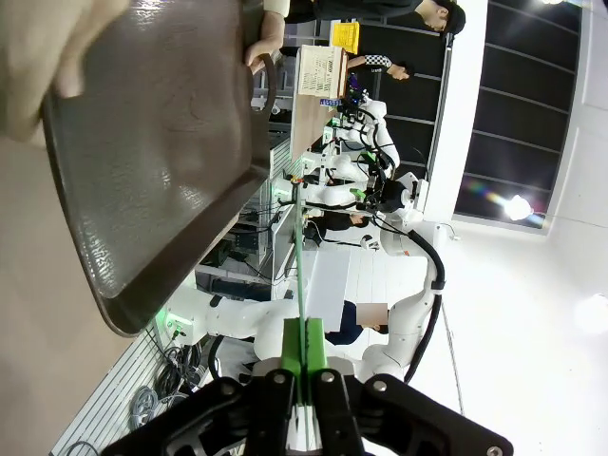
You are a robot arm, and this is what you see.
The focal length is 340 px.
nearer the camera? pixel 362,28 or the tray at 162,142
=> The tray at 162,142.
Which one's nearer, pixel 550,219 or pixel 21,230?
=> Pixel 21,230.
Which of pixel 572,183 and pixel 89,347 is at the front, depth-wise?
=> Pixel 89,347.
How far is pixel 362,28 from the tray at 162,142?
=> Approximately 6.05 m.
